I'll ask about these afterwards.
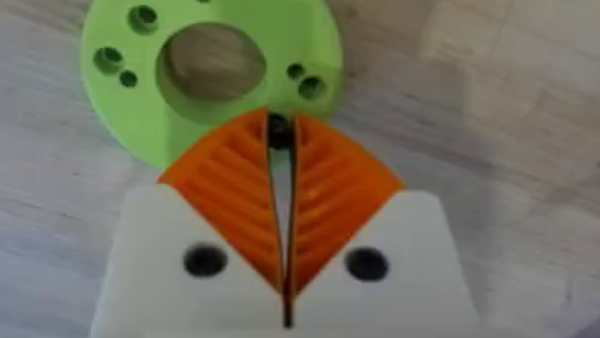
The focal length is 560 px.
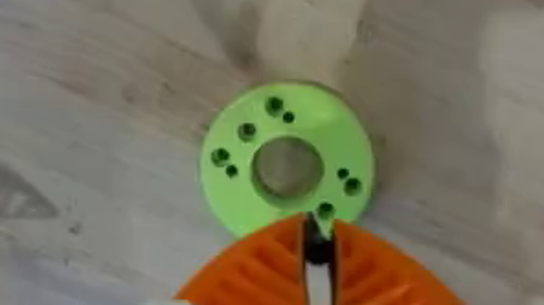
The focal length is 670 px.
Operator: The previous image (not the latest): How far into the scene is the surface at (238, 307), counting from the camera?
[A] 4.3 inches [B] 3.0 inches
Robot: [A]
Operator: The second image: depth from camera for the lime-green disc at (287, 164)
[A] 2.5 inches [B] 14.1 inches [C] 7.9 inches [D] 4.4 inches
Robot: [B]
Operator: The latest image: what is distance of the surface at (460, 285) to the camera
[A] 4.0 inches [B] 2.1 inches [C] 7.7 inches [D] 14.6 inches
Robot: [D]
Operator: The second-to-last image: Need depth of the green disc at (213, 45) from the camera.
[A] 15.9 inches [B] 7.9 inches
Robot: [B]
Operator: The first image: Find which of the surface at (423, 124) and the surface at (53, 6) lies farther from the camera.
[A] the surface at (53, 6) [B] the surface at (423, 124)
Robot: [B]
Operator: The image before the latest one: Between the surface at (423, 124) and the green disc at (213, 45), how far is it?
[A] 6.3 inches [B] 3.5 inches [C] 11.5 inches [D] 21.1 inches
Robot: [B]
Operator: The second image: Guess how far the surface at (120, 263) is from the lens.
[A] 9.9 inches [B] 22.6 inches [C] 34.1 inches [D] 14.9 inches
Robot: [D]
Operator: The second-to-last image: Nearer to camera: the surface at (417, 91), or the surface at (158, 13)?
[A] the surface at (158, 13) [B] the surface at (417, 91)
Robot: [A]
